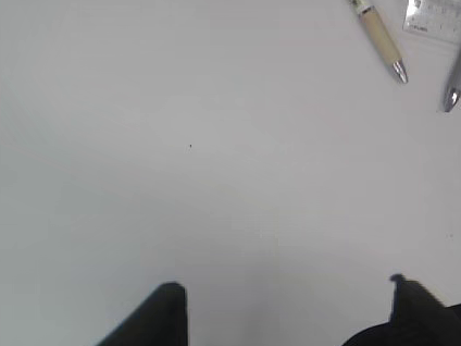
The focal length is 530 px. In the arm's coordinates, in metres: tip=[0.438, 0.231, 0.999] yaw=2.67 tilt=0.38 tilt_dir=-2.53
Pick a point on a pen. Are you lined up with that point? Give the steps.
Pen: pixel (379, 41)
Where the gripper would land: (221, 214)
Offset right in the picture: about 0.103 m
Offset up in the picture: about 0.114 m
Picture right, in the arm's axes = (cos(yaw), sin(yaw)) = (cos(2.67), sin(2.67)) = (-0.891, 0.454)
Picture up, in the arm's axes = (-sin(yaw), cos(yaw)) = (-0.454, -0.891)
Move = offset right * picture right + offset up * picture up = 0.103 * (-0.891, 0.454) + 0.114 * (-0.454, -0.891) = (-0.144, -0.055) m
Target = tip + move = (0.438, 0.231) + (-0.144, -0.055) = (0.294, 0.176) m
Distance to move = sqrt((-0.144)^2 + (-0.055)^2) = 0.154 m
Lined up (within 0.02 m)? 0.154 >= 0.02, so no
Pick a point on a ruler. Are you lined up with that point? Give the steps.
Ruler: pixel (437, 16)
Where the gripper would land: (221, 214)
Offset right in the picture: about 0.147 m
Offset up in the picture: about 0.134 m
Picture right, in the arm's axes = (cos(yaw), sin(yaw)) = (cos(2.67), sin(2.67)) = (-0.891, 0.454)
Picture up, in the arm's axes = (-sin(yaw), cos(yaw)) = (-0.454, -0.891)
Move = offset right * picture right + offset up * picture up = 0.147 * (-0.891, 0.454) + 0.134 * (-0.454, -0.891) = (-0.192, -0.053) m
Target = tip + move = (0.438, 0.231) + (-0.192, -0.053) = (0.246, 0.178) m
Distance to move = sqrt((-0.192)^2 + (-0.053)^2) = 0.199 m
Lined up (within 0.02 m)? 0.199 >= 0.02, so no
